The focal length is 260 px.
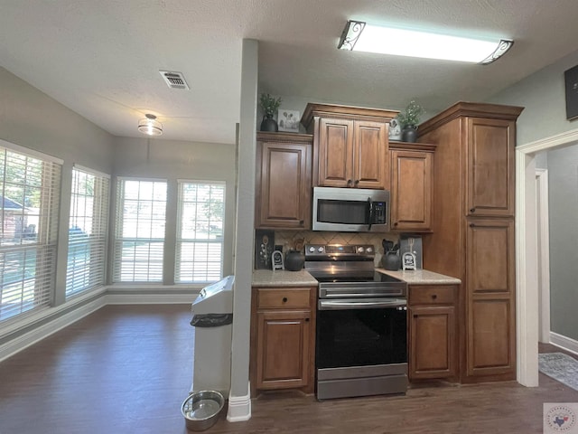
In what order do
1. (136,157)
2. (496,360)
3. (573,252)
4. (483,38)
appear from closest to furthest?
1. (483,38)
2. (496,360)
3. (573,252)
4. (136,157)

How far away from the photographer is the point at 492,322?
2295 millimetres

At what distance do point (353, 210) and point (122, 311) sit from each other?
386cm

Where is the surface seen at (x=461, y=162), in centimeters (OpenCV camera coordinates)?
(155, -49, 233)

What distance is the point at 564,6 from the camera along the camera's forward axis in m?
1.61

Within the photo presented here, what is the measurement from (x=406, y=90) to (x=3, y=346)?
188 inches

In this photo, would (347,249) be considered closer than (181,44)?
No

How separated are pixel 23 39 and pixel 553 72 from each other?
433cm

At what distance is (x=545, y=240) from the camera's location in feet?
10.3

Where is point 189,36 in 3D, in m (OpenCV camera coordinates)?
(-0.75, -1.35, 1.94)

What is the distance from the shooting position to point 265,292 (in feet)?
6.68

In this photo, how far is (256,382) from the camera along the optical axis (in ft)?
6.60

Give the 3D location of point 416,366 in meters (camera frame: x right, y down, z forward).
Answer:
(1.08, 1.27, 2.19)

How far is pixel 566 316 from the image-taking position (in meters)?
2.97

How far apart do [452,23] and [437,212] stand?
5.09 feet

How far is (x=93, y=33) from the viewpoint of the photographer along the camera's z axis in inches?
77.3

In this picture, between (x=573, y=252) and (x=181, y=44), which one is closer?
(x=181, y=44)

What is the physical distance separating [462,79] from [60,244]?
16.3ft

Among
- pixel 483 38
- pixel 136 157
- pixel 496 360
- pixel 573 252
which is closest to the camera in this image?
pixel 483 38

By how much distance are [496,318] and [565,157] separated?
223cm

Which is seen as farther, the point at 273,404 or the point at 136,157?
the point at 136,157

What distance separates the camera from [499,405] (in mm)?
2021

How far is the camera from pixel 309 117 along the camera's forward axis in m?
2.54
